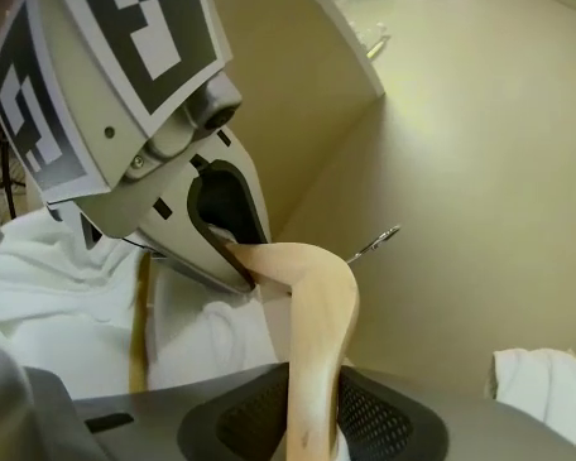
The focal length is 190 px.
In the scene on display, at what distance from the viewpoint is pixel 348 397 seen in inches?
2.61

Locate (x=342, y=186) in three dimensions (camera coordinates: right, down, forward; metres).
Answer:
(0.131, -0.111, 0.455)

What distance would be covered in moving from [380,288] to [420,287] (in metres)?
0.082

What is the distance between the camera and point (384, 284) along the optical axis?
1.167 ft

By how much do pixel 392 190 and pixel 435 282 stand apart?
0.693 feet

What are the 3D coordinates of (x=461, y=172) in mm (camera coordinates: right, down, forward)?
(327, -129, 281)

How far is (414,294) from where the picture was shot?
0.310 metres

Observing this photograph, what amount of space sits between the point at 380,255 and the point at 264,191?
0.999ft

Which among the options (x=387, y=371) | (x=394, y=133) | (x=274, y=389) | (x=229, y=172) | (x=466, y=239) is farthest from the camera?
(x=394, y=133)

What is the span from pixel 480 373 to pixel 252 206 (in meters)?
0.479

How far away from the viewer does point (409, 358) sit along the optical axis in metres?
0.288

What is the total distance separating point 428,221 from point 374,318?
0.237m

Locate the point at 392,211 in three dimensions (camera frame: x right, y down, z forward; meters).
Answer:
(0.217, -0.046, 0.368)

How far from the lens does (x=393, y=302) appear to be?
33.7cm

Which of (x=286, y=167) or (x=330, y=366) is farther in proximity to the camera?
(x=286, y=167)

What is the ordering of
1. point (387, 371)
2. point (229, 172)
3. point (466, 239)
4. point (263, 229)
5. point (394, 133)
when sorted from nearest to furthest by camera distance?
1. point (229, 172)
2. point (263, 229)
3. point (466, 239)
4. point (387, 371)
5. point (394, 133)

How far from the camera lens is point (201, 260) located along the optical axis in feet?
0.360

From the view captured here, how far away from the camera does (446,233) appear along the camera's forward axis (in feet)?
0.950

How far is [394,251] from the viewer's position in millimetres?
353

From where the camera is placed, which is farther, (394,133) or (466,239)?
(394,133)

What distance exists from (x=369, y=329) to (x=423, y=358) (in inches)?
5.28

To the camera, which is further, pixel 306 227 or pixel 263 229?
pixel 306 227

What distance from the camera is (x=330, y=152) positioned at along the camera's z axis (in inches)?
18.82
